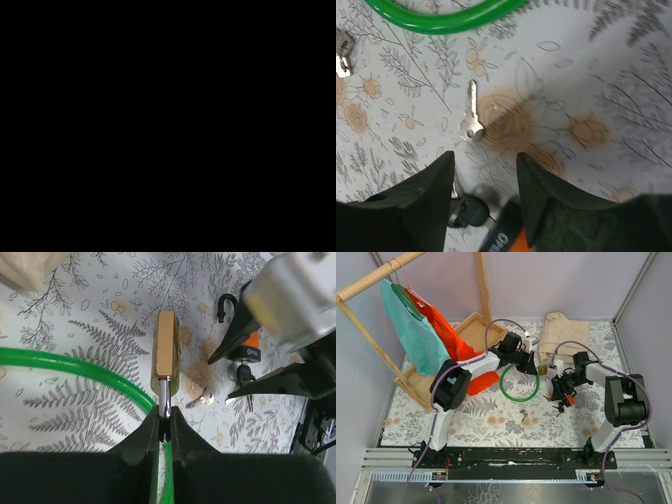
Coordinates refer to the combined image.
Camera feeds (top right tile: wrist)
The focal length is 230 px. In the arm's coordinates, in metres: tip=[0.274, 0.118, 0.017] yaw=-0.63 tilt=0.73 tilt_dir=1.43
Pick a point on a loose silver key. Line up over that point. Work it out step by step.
Loose silver key: at (472, 118)
Spot straight below the gripper: (493, 150)
Offset right in the picture ≈ -0.016 m
Offset up in the picture ≈ 0.022 m
Picture right, in the arm's axes = (cos(yaw), sin(yaw)) = (cos(-0.63), sin(-0.63)) = (0.808, -0.589)
Picture up, in the arm's axes = (-sin(yaw), cos(yaw)) = (0.589, 0.808)
Move = offset right * picture right + offset up * picture up = -0.016 * (0.808, -0.589) + 0.022 * (0.589, 0.808) = (0.000, 0.027) m
Target = tip + move = (0.274, 0.118) + (0.000, 0.027) = (0.274, 0.145) m
Length of the move = sqrt(0.000^2 + 0.027^2) = 0.027 m
Already lined up (within 0.02 m)? 0.027 >= 0.02, so no
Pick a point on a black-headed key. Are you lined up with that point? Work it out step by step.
Black-headed key: at (470, 210)
Spot straight below the gripper: (493, 150)
Offset right in the picture ≈ -0.011 m
Offset up in the picture ≈ -0.041 m
Picture right, in the arm's axes = (cos(yaw), sin(yaw)) = (cos(-0.63), sin(-0.63)) = (0.808, -0.589)
Picture up, in the arm's axes = (-sin(yaw), cos(yaw)) = (0.589, 0.808)
Move = offset right * picture right + offset up * picture up = -0.011 * (0.808, -0.589) + (-0.041) * (0.589, 0.808) = (-0.033, -0.027) m
Target = tip + move = (0.274, 0.118) + (-0.033, -0.027) = (0.241, 0.091) m
Length of the move = sqrt((-0.033)^2 + (-0.027)^2) = 0.043 m
Lined up (within 0.02 m)? 0.043 >= 0.02, so no
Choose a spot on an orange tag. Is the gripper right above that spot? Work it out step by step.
Orange tag: at (508, 238)
Spot straight below the gripper: (493, 150)
Offset right in the picture ≈ 0.019 m
Offset up in the picture ≈ -0.050 m
Picture right, in the arm's axes = (cos(yaw), sin(yaw)) = (cos(-0.63), sin(-0.63)) = (0.808, -0.589)
Picture up, in the arm's axes = (-sin(yaw), cos(yaw)) = (0.589, 0.808)
Move = offset right * picture right + offset up * picture up = 0.019 * (0.808, -0.589) + (-0.050) * (0.589, 0.808) = (-0.014, -0.052) m
Target = tip + move = (0.274, 0.118) + (-0.014, -0.052) = (0.260, 0.066) m
Length of the move = sqrt((-0.014)^2 + (-0.052)^2) = 0.054 m
Lined up (within 0.02 m)? 0.054 >= 0.02, so no
